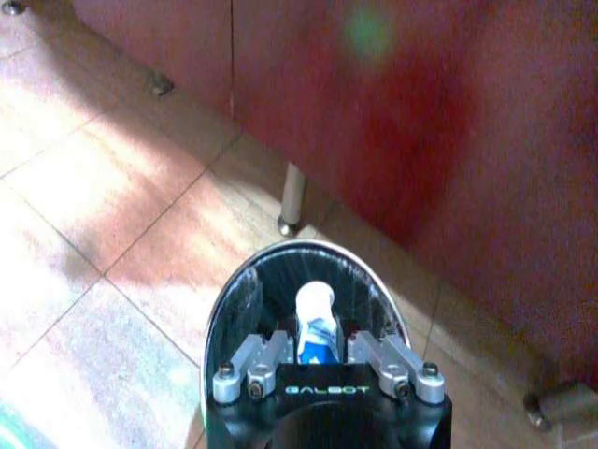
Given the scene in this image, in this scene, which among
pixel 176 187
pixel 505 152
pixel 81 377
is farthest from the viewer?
pixel 176 187

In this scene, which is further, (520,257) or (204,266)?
(204,266)

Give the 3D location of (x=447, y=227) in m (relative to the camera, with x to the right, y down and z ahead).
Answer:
(0.200, -0.003, 0.417)

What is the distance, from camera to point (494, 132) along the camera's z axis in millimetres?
330

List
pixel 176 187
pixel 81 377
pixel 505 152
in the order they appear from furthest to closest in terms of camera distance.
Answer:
pixel 176 187
pixel 81 377
pixel 505 152

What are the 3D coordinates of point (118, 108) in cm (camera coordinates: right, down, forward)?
(-44.6, -22.2, 74.0)

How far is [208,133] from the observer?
74.8 centimetres

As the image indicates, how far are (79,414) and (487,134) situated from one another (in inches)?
24.29

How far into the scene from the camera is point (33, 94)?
719 mm

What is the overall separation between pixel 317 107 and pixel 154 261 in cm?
37.9

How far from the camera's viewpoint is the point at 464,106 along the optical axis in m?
0.333

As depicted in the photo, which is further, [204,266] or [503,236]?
[204,266]

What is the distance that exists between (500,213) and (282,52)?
320 millimetres

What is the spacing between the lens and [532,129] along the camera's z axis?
31.1cm

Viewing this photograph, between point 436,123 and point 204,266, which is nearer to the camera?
point 436,123

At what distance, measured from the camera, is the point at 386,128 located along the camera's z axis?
39.4cm

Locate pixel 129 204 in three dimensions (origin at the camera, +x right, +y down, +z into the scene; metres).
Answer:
(-0.353, -0.040, 0.625)

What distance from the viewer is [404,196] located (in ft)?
1.406

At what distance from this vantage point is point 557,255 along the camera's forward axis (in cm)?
35.8

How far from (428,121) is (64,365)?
0.594m

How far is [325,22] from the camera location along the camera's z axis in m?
0.367

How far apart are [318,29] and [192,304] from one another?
1.320 feet

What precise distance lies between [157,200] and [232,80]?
10.92 inches
